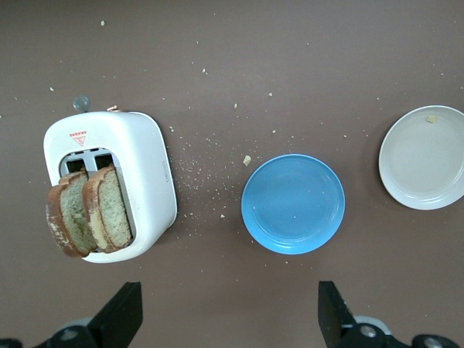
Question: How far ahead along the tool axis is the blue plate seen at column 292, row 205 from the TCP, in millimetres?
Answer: 427 millimetres or so.

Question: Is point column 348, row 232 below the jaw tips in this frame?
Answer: No.

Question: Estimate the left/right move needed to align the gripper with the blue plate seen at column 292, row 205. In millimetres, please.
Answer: Approximately 94 millimetres right.

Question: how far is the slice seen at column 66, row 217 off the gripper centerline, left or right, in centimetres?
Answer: Should be 21.9 centimetres left.

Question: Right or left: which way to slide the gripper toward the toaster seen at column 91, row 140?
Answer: Left, no doubt.

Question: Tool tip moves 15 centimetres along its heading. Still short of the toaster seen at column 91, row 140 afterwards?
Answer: yes

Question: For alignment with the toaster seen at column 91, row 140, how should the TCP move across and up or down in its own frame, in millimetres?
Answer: Shift 211 millimetres left and 87 millimetres up.

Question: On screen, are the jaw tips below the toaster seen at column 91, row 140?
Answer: Yes.

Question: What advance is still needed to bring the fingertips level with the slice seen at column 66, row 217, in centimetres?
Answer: Still 20.5 centimetres.

